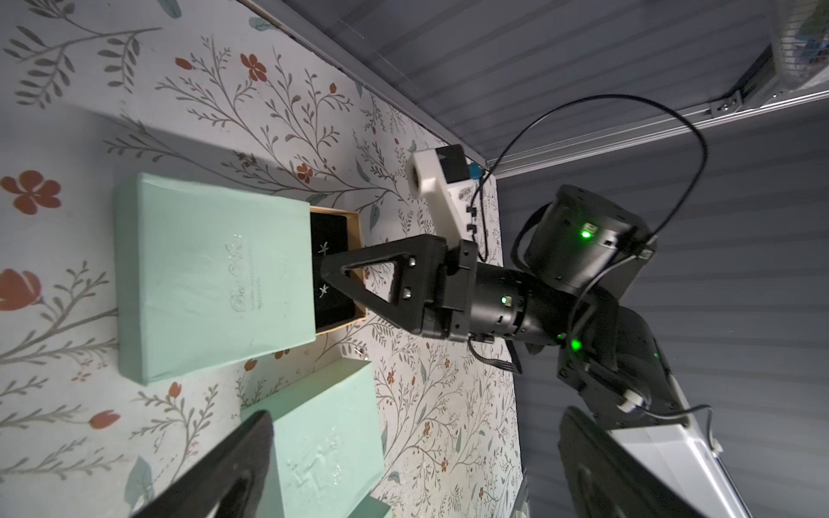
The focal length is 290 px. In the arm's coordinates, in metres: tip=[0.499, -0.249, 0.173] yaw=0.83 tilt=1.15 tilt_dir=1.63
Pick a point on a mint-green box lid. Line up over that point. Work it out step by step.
Mint-green box lid: pixel (214, 281)
Spot straight below the gripper: (201, 384)
Gap right in the picture ≈ -0.017 m, ignoring height (the point only appears right of the landing spot because of the viewpoint)
Gap up in the picture ≈ 0.052 m
Picture right, in the arm's axes = (cos(yaw), sin(yaw)) = (cos(0.83), sin(0.83)) = (0.675, 0.738)
Picture up, in the arm's axes = (-sin(yaw), cos(yaw)) = (-0.738, 0.675)
Move = gap right × picture right + gap up × picture up = -0.017 × (0.675, 0.738) + 0.052 × (-0.738, 0.675) = (-0.050, 0.023) m
Goal = tip + move = (0.499, -0.249) + (-0.050, 0.023) = (0.449, -0.226) m
Distance to move = √((-0.050)² + 0.023²) = 0.055 m
Lined up to begin with (within 0.02 m)? 0.055 ≥ 0.02, so no
